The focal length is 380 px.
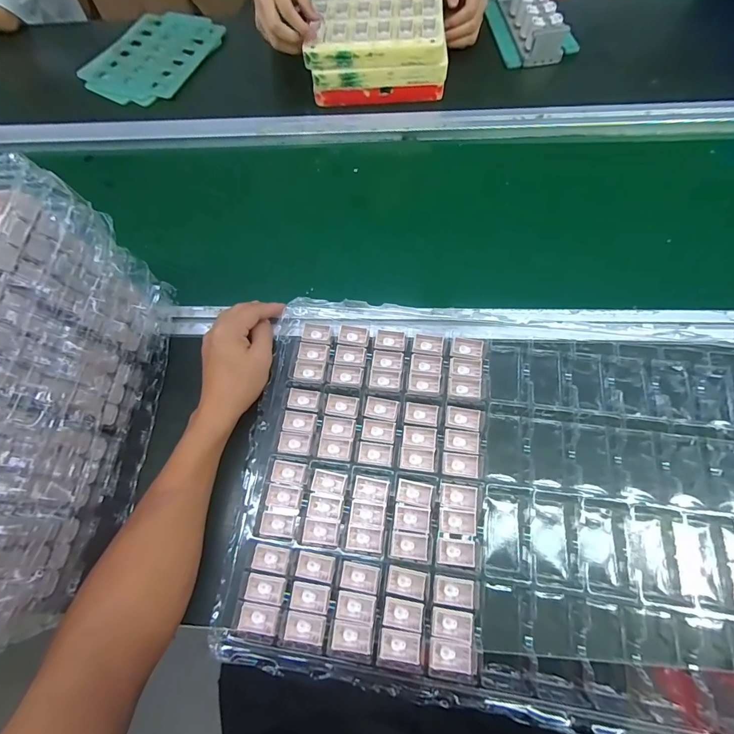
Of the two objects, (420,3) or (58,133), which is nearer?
(420,3)

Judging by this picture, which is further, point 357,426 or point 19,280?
point 357,426

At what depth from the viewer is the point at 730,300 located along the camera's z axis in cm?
74.3

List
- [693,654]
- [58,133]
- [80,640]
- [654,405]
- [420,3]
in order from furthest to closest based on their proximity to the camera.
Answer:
[58,133]
[420,3]
[654,405]
[693,654]
[80,640]

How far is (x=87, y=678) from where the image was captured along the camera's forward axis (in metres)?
0.261

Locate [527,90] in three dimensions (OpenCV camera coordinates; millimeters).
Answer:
(269, -462, 651)

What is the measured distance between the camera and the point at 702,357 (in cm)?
39.5

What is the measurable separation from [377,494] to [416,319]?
0.658 ft

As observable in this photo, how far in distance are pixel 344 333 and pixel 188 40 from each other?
67.9 cm

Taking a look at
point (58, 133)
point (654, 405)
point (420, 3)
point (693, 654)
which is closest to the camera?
point (693, 654)

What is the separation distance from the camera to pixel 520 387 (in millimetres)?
412

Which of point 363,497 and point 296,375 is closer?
point 363,497

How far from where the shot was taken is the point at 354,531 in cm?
36.5

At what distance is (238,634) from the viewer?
12.93 inches

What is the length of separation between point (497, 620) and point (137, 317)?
45.6cm

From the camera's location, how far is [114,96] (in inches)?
25.78

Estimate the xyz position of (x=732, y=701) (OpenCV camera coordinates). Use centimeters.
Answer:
(29.3, 26.9, 30.6)

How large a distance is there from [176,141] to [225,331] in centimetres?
43.4

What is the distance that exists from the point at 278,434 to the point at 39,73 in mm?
926

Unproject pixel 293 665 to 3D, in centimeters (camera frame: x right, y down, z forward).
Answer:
(-5.9, 24.3, 30.6)

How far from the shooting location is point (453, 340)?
1.390ft

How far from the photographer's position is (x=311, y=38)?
55.4 centimetres

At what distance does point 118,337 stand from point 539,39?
2.406 ft
